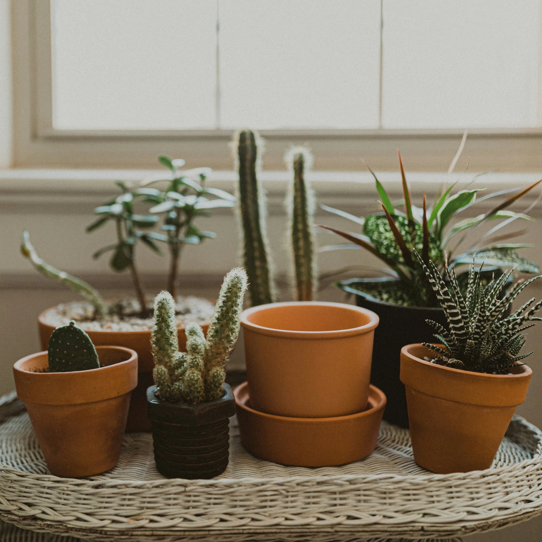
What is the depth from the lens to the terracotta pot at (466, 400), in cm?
56.0
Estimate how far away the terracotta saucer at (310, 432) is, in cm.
60.8
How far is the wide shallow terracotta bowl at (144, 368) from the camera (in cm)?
70.3
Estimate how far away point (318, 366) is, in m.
0.607
